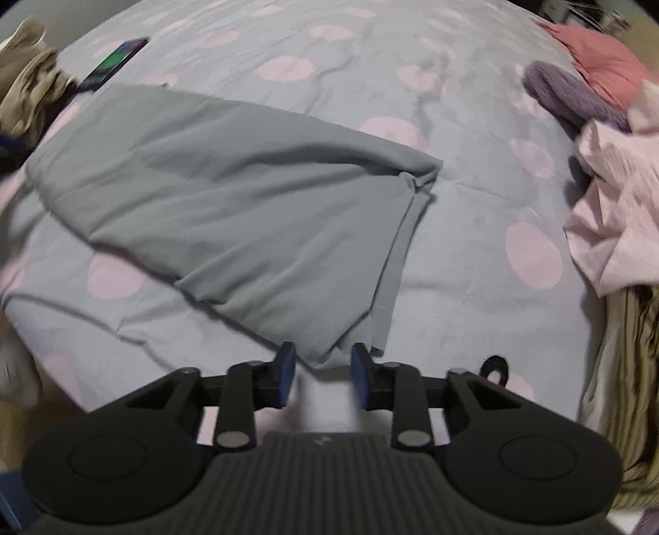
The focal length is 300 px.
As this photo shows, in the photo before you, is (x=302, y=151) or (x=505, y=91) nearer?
(x=302, y=151)

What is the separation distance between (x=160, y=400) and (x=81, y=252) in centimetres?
26.2

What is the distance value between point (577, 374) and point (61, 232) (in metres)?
0.541

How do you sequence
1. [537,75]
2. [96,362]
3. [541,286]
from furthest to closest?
1. [537,75]
2. [541,286]
3. [96,362]

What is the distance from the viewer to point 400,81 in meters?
0.339

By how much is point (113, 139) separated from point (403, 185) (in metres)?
0.333

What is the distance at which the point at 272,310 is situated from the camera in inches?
8.24

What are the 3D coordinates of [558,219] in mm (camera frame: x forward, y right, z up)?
(265, 261, 65)

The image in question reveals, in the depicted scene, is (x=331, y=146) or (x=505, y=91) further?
(x=505, y=91)

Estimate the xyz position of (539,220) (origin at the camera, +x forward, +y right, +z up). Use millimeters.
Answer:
(264, 227, 61)

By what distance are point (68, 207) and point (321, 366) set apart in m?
0.315

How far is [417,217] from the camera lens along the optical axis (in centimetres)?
25.1

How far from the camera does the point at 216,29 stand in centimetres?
40.4

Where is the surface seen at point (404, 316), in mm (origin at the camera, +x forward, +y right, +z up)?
(225, 60, -28)

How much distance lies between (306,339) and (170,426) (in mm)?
146

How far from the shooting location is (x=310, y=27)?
0.400 m

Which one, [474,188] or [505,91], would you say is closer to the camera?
[474,188]

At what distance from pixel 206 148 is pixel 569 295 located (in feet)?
1.235

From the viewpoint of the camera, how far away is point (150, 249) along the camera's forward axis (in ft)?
0.731

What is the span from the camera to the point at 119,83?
1.106 feet

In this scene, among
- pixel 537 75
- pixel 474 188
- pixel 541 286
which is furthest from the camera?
pixel 537 75

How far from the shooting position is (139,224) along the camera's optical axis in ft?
0.767

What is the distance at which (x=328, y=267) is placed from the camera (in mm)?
226
